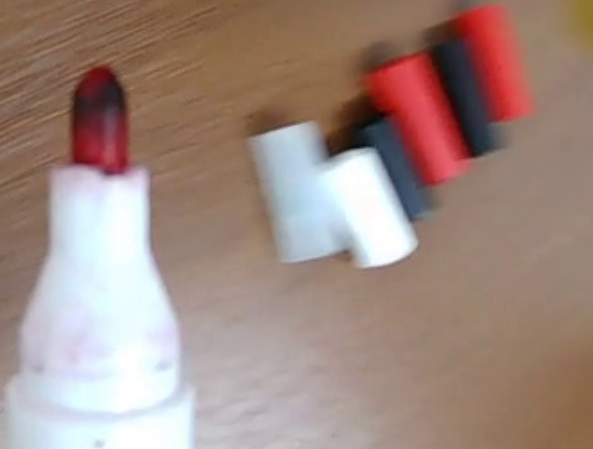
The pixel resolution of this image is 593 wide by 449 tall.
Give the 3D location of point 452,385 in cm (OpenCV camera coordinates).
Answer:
(5.3, 5.2, 24.1)

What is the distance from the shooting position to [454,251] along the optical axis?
243 mm

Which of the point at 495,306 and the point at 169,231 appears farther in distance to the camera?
the point at 495,306

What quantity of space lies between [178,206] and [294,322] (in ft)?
0.155

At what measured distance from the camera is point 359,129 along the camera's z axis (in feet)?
0.717

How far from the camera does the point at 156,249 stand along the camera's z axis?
19.3 cm

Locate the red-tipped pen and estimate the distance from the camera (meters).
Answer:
(101, 437), 0.050 meters

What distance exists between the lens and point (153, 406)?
5.3 cm

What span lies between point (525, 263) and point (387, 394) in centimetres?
7.3

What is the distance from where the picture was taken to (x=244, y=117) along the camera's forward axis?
8.17 inches

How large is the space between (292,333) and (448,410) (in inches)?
2.64

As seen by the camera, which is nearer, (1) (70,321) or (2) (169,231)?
(1) (70,321)

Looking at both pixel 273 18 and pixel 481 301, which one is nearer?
pixel 273 18

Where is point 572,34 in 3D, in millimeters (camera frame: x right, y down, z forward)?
(116, -72, 284)

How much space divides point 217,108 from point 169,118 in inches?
0.57

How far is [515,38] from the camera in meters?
0.265

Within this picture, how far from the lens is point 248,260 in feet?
0.675

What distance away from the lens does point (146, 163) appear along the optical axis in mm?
192
